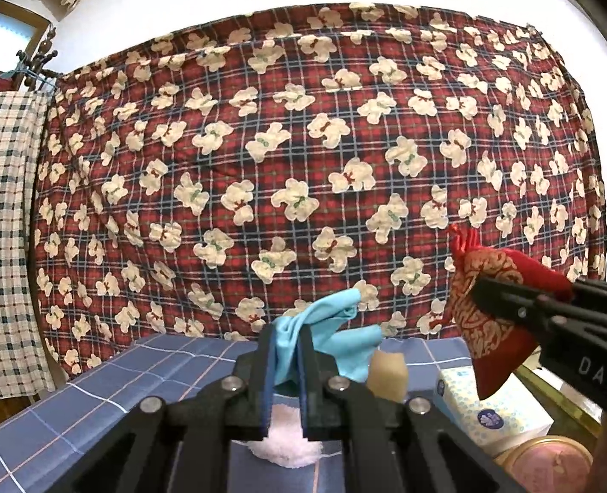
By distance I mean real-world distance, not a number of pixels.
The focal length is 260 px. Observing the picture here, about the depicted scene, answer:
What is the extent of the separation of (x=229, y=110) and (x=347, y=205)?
0.287 metres

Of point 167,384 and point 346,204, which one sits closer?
point 167,384

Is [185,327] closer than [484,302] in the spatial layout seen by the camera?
No

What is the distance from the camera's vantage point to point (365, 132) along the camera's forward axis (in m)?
0.410

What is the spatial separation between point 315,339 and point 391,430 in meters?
0.069

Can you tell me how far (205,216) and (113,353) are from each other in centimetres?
46.0

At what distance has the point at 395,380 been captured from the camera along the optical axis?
9.01 inches

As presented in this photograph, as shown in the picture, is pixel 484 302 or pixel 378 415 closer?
pixel 378 415

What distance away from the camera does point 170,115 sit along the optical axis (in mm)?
444

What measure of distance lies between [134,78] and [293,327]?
0.691 m

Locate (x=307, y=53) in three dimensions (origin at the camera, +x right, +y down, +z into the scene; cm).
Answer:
(1.5, -38.6, 41.6)

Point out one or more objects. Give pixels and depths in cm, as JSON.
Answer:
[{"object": "bear quilt", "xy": [293, 166], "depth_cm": 42.0}, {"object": "checked bench", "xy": [92, 402], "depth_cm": 20.5}, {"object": "blue cloth", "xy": [323, 329], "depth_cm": 12.6}]

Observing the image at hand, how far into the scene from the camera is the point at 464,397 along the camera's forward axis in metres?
0.176

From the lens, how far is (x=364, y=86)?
0.429 meters

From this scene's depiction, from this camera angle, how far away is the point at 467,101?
38.9cm

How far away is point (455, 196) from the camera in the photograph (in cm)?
41.1

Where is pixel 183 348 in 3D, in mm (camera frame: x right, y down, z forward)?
(-216, 183, 411)

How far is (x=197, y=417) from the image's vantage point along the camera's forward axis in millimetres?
56
